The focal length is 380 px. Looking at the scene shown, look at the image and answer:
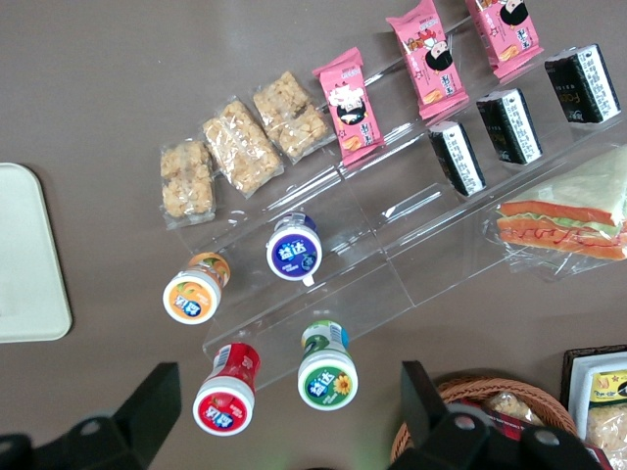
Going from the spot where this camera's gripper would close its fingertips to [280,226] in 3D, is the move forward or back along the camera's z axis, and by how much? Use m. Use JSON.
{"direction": "forward", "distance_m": 0.242}

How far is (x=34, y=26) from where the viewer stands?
0.470 m

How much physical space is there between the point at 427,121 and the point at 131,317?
0.515 m

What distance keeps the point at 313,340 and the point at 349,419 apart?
1.040 ft

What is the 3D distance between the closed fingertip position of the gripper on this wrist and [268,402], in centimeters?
51.2

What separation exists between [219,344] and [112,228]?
0.253 m

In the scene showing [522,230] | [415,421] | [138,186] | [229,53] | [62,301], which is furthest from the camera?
[62,301]

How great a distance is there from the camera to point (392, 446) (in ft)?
2.095

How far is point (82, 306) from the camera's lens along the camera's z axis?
564 mm

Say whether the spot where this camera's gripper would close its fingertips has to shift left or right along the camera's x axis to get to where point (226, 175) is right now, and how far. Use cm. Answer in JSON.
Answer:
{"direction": "left", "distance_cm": 10.7}

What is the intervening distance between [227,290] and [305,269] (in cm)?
22.5

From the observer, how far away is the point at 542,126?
490mm

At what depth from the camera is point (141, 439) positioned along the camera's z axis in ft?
0.354

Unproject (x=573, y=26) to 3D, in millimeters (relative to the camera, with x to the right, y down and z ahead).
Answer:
(326, -266, 477)

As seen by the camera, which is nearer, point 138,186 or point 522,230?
point 522,230

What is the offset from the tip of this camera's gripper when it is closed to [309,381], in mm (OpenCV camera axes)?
(2, 78, 184)

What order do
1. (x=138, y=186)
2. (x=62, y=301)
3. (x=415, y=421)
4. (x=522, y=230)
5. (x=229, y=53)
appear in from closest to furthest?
(x=415, y=421) → (x=522, y=230) → (x=229, y=53) → (x=138, y=186) → (x=62, y=301)

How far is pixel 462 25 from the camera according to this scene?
47.1cm

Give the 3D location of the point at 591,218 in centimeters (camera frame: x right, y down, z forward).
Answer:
(21.6, -1.3, 29.5)

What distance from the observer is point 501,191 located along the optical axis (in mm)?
384

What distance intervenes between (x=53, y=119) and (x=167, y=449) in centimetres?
54.5

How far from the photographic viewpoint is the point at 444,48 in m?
0.420

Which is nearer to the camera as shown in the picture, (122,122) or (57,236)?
(122,122)

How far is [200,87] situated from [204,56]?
0.127ft

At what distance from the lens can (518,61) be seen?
0.432m

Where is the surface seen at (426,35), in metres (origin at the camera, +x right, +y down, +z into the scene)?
(0.121, -0.222, 0.416)
